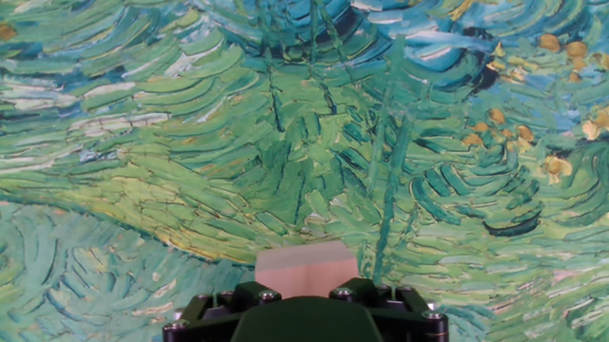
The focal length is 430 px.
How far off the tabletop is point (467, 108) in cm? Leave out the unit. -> 0.0
